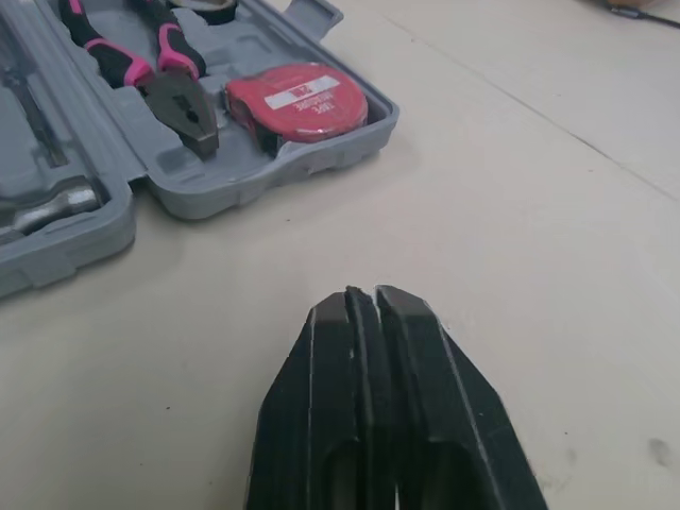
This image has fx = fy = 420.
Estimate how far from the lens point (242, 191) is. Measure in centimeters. around 16.3 centimeters
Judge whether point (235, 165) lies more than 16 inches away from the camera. no
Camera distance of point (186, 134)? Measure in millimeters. around 177 millimeters
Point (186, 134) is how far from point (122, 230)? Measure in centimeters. around 5.5 centimeters
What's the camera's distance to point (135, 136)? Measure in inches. around 6.7 inches
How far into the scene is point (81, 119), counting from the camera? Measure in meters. around 0.169 meters
